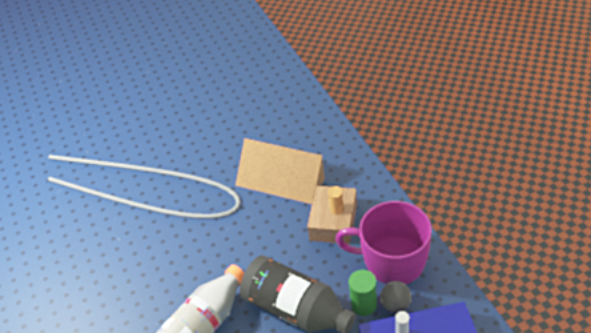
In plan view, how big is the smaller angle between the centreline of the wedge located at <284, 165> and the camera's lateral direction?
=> roughly 22 deg
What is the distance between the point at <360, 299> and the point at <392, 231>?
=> roughly 14.5 centimetres
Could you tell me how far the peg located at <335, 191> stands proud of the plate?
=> roughly 4.1 centimetres
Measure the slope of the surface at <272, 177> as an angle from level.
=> roughly 44 deg
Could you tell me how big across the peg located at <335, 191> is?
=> roughly 2.1 centimetres
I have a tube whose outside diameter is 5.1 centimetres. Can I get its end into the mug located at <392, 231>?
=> yes
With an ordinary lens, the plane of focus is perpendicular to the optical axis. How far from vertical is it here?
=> roughly 47 deg
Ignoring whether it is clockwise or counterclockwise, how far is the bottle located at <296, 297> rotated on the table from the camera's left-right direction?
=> roughly 32 deg
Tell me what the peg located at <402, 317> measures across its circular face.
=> roughly 1.7 centimetres
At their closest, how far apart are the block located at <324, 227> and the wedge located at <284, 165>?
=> roughly 0.7 centimetres
